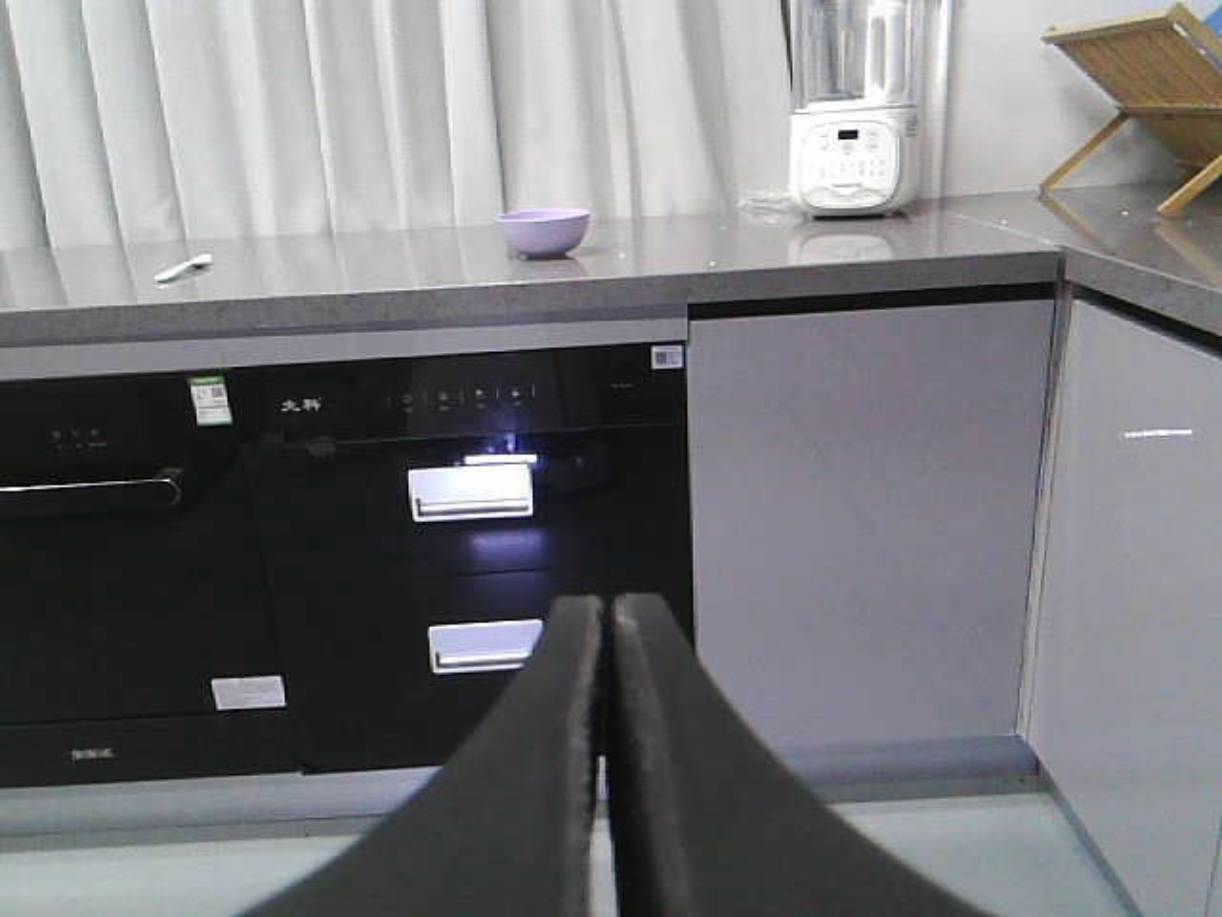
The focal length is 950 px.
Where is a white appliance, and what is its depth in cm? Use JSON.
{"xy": [854, 48], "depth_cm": 153.2}
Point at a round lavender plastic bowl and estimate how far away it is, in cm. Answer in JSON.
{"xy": [554, 230], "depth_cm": 131.3}
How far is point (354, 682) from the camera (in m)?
1.364
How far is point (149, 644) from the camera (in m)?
1.332
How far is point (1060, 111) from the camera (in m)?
1.698
